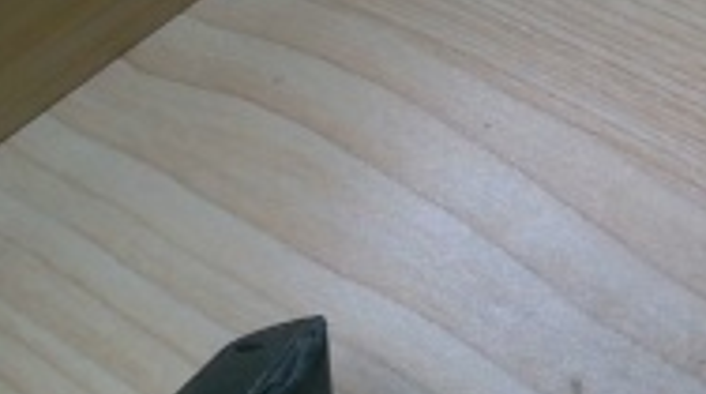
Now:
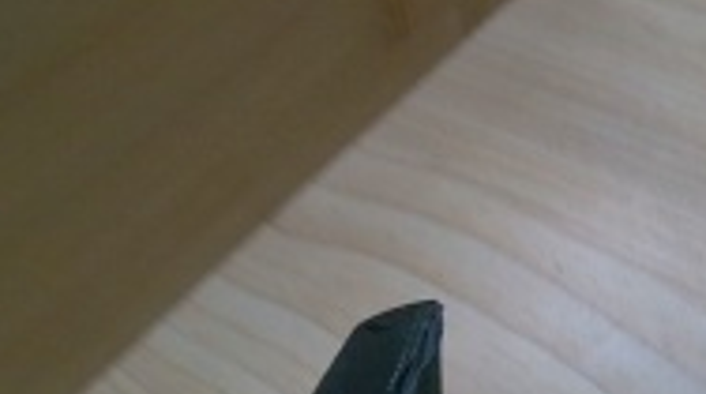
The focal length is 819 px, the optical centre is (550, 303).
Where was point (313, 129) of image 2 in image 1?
out of view
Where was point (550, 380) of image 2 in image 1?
[467, 259]
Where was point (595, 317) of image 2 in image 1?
[528, 186]
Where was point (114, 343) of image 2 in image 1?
out of view
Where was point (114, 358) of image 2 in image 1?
out of view
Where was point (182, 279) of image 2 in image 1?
out of view
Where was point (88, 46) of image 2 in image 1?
out of view
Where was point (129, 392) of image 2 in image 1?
out of view
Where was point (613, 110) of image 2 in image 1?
out of view
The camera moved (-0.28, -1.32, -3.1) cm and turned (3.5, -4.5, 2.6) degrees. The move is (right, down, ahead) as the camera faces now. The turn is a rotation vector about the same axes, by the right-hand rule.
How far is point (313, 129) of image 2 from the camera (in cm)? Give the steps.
In image 1: out of view, so can't triangulate
Depth by eye ≈ 17.8 cm
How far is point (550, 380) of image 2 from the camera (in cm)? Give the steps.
In image 1: (467, 259)
Lens distortion: small
With the camera's turn undone = (467, 259) rotated by (-3.5, 4.5, -2.6) degrees = (531, 312)
Disparity in y = 312 − 380 = -68 px
Pixels from centre = 312 − 303 = 9 px
Depth = (focal length × move down − pixels from centre × move ahead) / disparity = (819 × (-1.32) − 9 × (-3.1)) / (-68) = (-1081.08 − (-27.9)) / (-68) = -1053.18 / (-68) = 15.5 cm
